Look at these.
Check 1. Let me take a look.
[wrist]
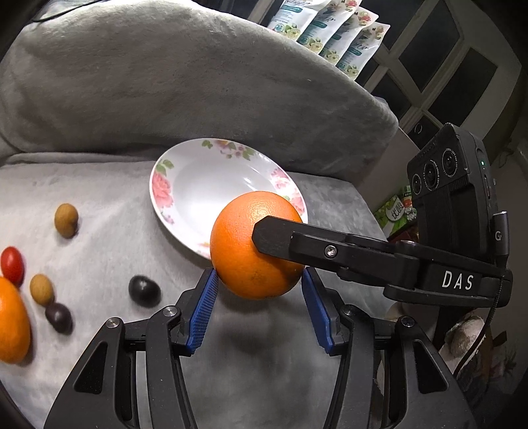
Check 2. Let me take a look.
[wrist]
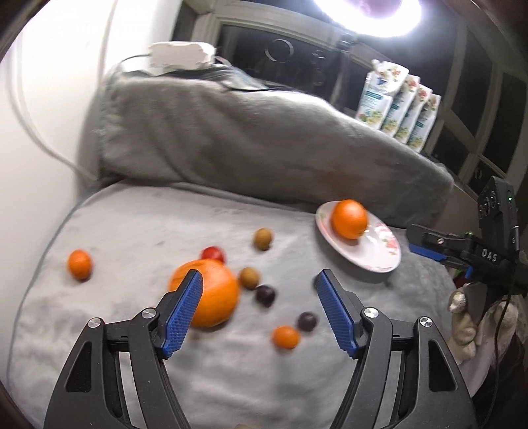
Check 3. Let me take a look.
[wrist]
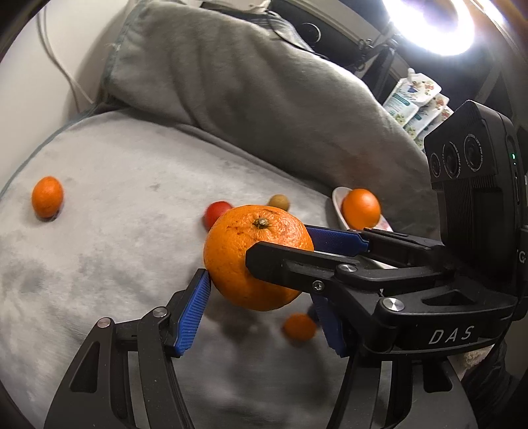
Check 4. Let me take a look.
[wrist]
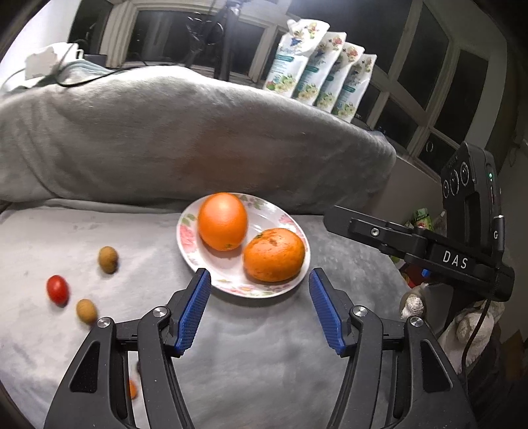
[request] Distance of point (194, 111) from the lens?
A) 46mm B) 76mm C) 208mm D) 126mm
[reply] C
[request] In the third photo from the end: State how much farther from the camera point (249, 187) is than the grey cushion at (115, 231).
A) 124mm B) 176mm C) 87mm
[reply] A
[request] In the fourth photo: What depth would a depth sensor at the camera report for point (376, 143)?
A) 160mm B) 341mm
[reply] B
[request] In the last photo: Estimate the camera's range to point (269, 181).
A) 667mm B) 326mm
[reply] B
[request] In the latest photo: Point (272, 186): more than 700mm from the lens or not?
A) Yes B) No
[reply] B
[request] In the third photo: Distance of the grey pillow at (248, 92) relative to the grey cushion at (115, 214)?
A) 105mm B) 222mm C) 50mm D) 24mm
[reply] B
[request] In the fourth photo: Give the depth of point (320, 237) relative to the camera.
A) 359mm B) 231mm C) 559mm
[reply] A
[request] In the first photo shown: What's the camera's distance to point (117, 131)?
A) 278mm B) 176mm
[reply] B
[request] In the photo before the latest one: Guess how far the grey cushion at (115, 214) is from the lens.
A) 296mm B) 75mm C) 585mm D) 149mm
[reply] D
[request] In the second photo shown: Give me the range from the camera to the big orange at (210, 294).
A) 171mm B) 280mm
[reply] A
